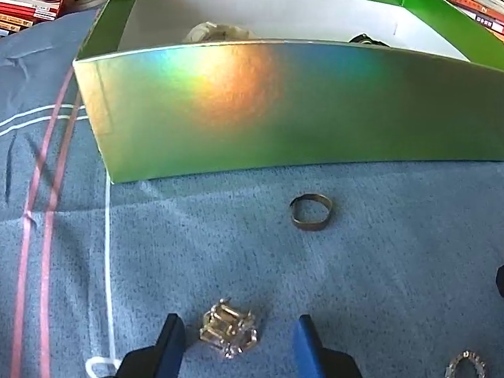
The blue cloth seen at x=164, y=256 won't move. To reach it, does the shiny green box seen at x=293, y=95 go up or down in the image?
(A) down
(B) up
A
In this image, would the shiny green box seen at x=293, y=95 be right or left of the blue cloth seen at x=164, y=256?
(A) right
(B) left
A
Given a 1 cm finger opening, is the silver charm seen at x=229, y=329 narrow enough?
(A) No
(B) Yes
A
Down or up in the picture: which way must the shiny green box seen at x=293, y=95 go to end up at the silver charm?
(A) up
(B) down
B
